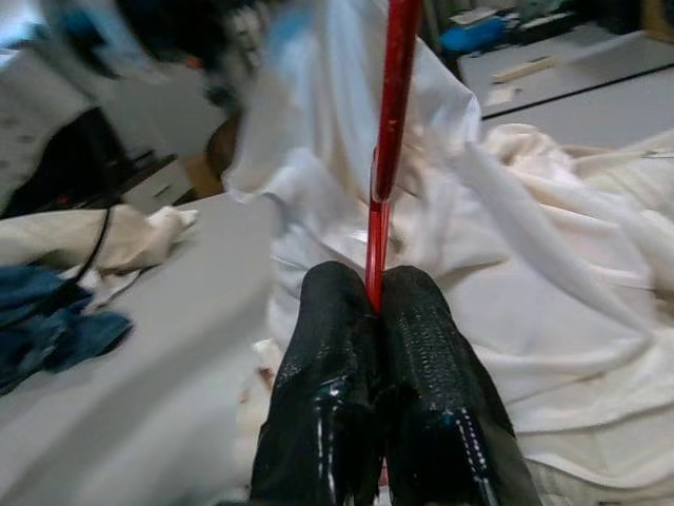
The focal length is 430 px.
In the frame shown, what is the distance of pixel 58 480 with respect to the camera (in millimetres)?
331

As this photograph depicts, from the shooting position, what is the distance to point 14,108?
0.23 metres

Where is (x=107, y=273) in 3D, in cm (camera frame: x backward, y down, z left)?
(-67.3, 4.0, 37.0)

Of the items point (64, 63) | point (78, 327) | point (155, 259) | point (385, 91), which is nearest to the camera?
point (385, 91)

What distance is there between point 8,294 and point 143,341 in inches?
6.64

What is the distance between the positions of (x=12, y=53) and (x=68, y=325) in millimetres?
365

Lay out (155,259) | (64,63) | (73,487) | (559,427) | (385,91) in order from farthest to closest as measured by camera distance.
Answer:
(155,259), (73,487), (64,63), (559,427), (385,91)

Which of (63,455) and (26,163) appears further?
(63,455)

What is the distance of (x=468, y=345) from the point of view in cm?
6.8

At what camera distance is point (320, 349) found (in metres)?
0.06

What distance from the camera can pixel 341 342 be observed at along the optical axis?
0.06m

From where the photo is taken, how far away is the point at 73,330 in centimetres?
48.7

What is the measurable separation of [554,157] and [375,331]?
0.31m

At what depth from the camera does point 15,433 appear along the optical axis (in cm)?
40.7

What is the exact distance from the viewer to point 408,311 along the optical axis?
7.3 centimetres

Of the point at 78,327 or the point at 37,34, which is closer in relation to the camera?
the point at 37,34

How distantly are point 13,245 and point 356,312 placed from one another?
0.73 m

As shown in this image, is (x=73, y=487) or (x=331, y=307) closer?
(x=331, y=307)

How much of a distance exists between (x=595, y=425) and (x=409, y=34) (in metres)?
0.19

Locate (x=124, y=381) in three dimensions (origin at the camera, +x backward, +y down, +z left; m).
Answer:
(-0.416, 0.132, 0.212)

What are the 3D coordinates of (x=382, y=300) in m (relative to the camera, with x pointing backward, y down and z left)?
(-0.081, 0.010, -0.009)

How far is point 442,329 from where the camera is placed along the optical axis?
68mm

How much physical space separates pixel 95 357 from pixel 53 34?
37.8 centimetres
